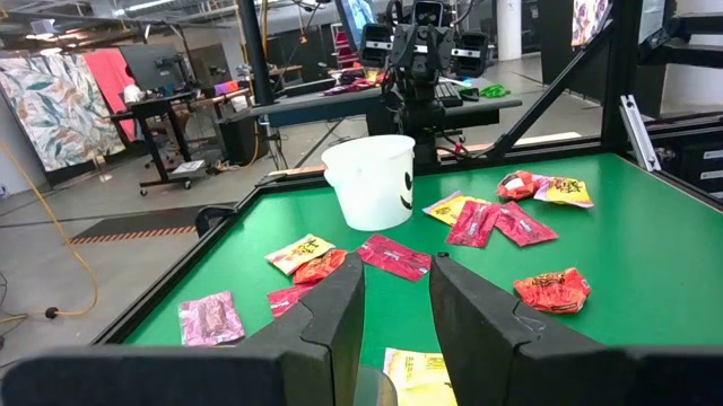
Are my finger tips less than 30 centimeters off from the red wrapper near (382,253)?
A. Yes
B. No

B.

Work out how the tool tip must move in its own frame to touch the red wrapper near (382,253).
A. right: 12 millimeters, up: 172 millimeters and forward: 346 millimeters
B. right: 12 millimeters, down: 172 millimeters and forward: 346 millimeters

B.

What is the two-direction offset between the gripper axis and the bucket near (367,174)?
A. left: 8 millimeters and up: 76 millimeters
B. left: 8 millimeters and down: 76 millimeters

B.

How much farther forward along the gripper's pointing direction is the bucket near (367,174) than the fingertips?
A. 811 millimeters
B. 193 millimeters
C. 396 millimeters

C.

